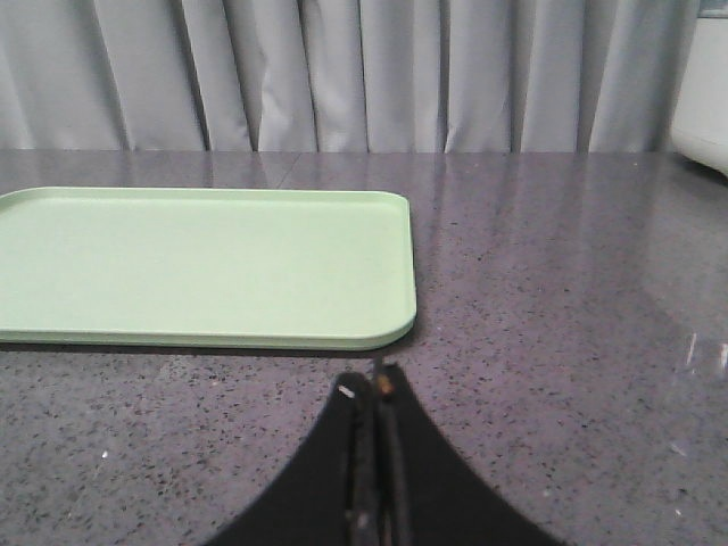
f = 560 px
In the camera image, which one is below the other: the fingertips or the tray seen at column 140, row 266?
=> The fingertips.
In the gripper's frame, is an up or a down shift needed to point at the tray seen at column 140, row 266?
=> Down.
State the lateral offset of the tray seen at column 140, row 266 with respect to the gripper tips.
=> Left: 15.9 cm.
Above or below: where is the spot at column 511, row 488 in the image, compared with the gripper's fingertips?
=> Below.
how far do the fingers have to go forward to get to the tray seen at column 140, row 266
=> 26.8 cm.
